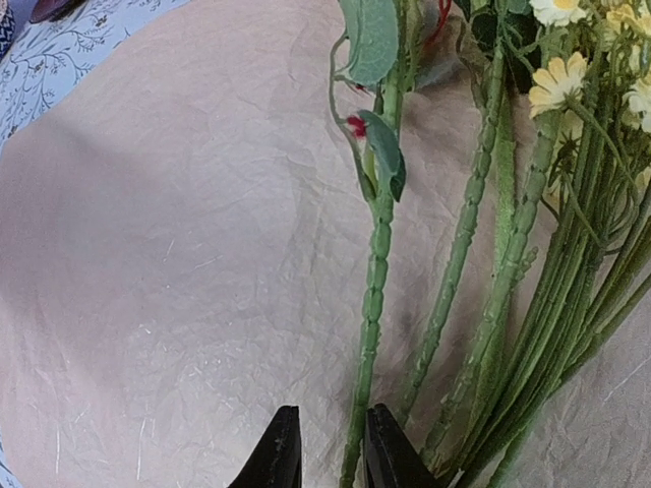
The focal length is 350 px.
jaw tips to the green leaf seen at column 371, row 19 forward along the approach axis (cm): 5
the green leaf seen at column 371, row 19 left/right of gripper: right
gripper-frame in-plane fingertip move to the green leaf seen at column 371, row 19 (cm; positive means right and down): (1, -11)
